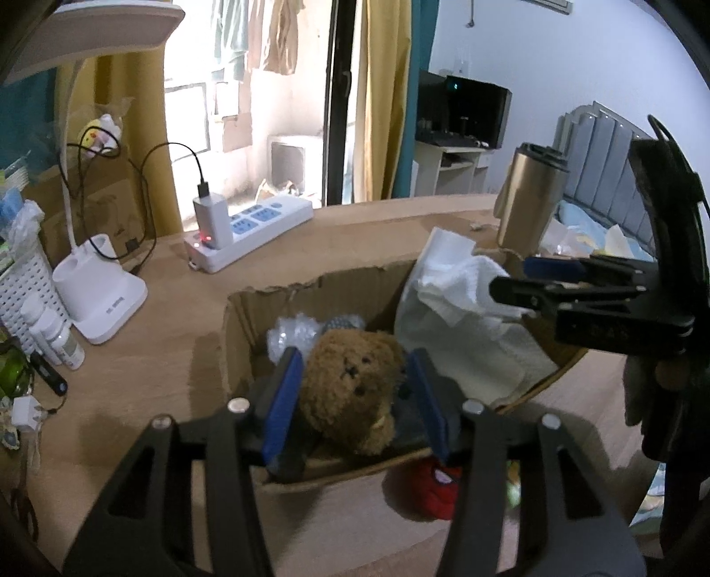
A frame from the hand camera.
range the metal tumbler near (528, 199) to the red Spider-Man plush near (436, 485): 35cm
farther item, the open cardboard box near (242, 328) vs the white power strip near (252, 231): the white power strip
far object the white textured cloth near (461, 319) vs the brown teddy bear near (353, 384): the white textured cloth
